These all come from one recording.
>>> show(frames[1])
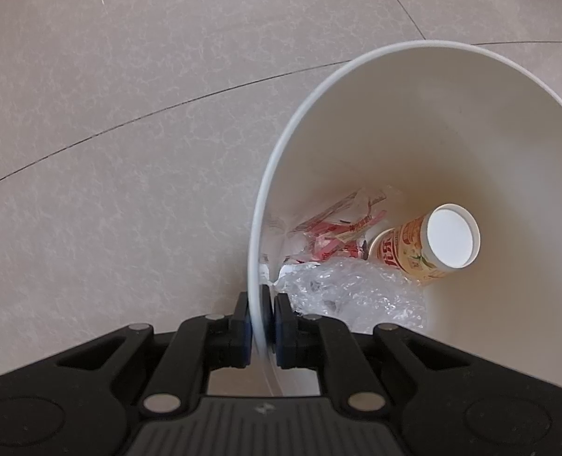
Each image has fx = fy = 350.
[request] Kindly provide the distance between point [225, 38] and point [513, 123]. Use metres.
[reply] Straight line: 0.373 meters.
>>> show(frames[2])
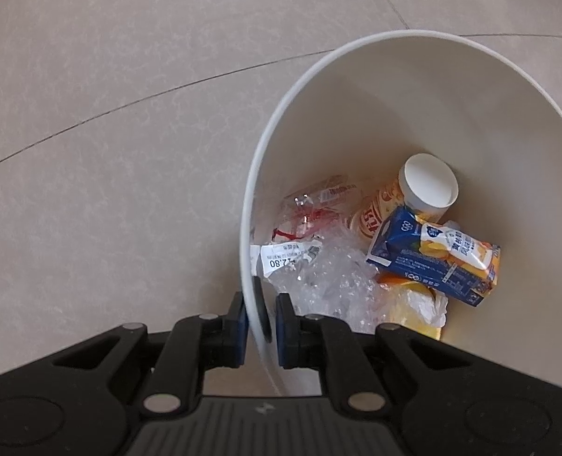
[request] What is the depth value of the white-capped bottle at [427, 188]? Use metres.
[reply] 0.249 meters or so.
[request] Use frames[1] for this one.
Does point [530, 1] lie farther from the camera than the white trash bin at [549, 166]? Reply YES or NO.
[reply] YES
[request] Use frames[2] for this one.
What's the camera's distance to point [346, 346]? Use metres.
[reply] About 0.087 meters from the camera.
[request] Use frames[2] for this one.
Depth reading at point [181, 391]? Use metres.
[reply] 0.067 meters.
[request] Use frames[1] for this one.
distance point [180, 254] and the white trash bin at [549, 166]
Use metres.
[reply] 0.345 meters
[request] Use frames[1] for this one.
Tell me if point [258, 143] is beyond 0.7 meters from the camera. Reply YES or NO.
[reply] NO
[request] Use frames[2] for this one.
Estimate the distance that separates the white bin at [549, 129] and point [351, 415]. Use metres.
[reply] Best guess: 0.210 meters.
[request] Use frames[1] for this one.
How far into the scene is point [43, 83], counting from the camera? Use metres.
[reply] I'd estimate 0.408 meters.
